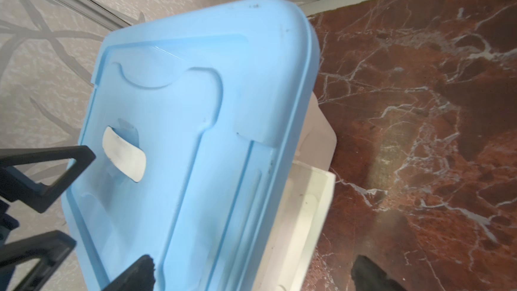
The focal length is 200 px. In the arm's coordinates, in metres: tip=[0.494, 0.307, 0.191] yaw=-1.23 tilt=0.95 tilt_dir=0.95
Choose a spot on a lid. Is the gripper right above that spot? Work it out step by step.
Lid: pixel (203, 79)
Where the gripper would land: (248, 264)
Error right in the image ≈ -0.027 m
Error up in the image ≈ 0.098 m
Image right, in the arm's axes = (cos(yaw), sin(yaw)) = (cos(-1.23), sin(-1.23)) = (0.334, -0.942)
Image up, in the arm's axes = (-sin(yaw), cos(yaw)) = (0.942, 0.334)
Move = error right × image right + error up × image up = -0.027 × (0.334, -0.942) + 0.098 × (0.942, 0.334) = (0.083, 0.058) m
New position = tip + move = (0.494, 0.307) + (0.083, 0.058) = (0.577, 0.365) m
Length of the move = √(0.083² + 0.058²) = 0.101 m
Lined up (within 0.02 m)? 0.101 ≥ 0.02, so no
